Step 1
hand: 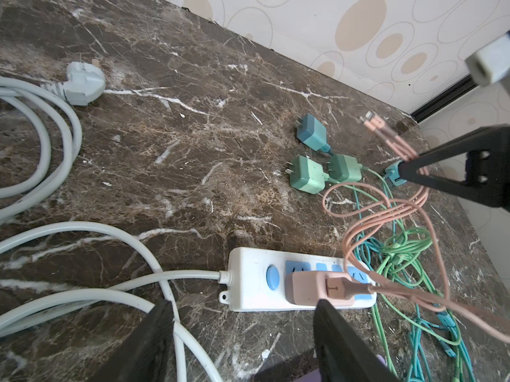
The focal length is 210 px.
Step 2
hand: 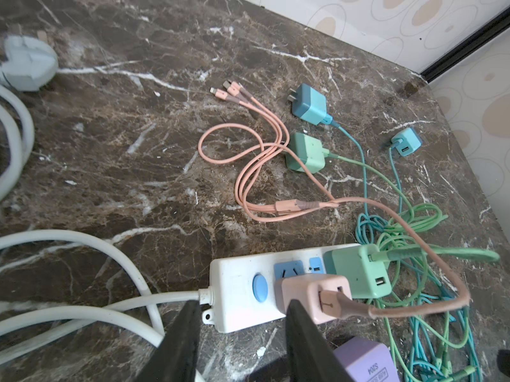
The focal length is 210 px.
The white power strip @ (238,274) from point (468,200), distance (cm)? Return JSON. {"answer_cm": 59.2}
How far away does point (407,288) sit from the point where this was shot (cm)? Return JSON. {"answer_cm": 31.5}
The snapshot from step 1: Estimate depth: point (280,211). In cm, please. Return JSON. {"answer_cm": 28.5}
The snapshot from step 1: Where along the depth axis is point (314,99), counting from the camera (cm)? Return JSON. {"answer_cm": 45.3}
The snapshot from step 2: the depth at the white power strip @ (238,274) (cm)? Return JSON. {"answer_cm": 17.6}
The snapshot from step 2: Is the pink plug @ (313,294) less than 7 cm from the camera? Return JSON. {"answer": false}
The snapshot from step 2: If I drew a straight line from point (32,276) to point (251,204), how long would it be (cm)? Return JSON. {"answer_cm": 17.5}
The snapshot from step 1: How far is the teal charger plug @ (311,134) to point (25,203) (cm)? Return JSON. {"answer_cm": 33.8}
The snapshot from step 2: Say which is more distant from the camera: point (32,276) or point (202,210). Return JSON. {"answer": "point (202,210)"}
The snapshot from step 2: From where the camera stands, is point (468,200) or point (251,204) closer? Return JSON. {"answer": "point (251,204)"}
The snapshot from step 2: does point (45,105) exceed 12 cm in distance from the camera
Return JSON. {"answer": true}
